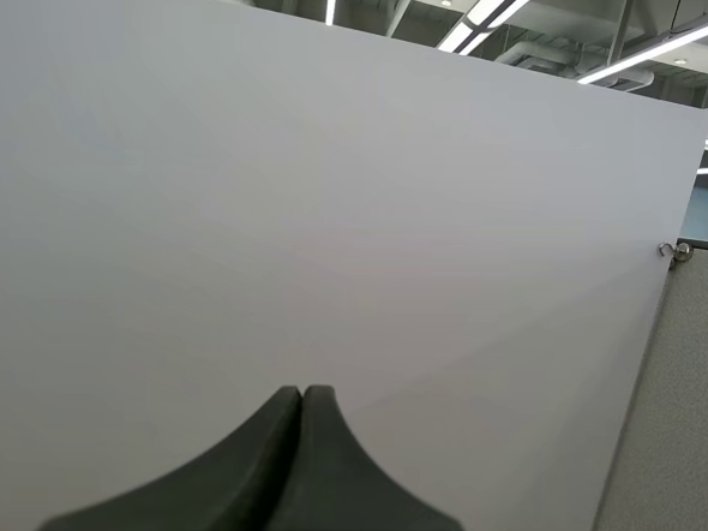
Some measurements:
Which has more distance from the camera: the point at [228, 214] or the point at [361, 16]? The point at [361, 16]
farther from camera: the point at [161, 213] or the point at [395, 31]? The point at [395, 31]
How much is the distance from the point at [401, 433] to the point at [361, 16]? 159.4 inches
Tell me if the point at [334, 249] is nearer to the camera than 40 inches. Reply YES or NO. YES
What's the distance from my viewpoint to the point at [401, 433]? 21.2 inches
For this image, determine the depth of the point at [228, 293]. 19.5 inches
